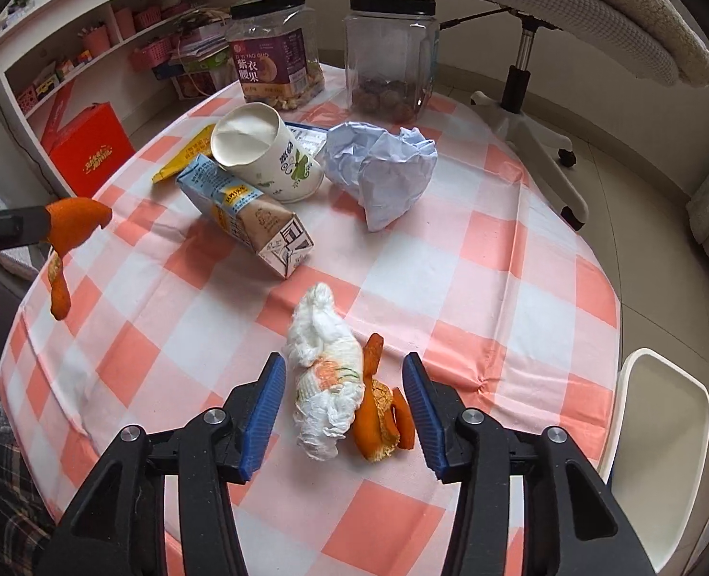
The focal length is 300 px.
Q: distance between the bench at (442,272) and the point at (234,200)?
Around 15.1 cm.
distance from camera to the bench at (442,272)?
Around 20.7 cm.
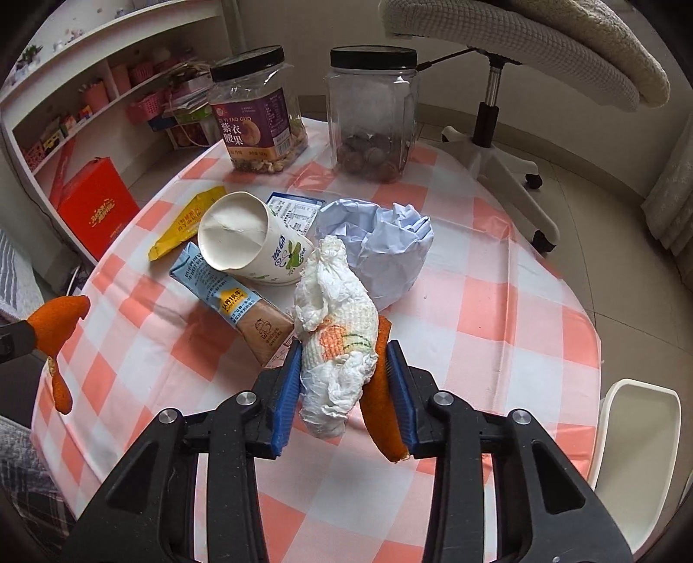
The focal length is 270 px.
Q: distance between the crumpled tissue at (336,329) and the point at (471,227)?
Around 21.0 cm.
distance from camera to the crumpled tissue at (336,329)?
Around 10.6 cm.
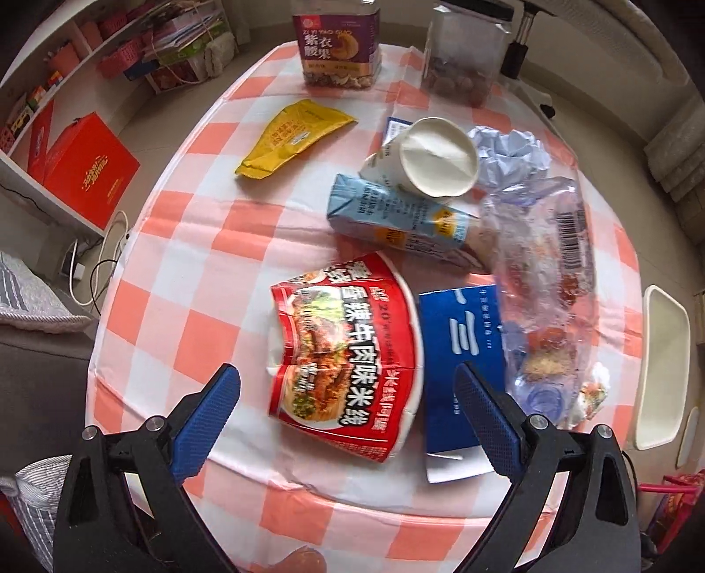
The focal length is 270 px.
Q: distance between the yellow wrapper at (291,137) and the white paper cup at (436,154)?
Around 16.7 cm.
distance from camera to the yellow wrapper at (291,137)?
Around 24.4 cm.
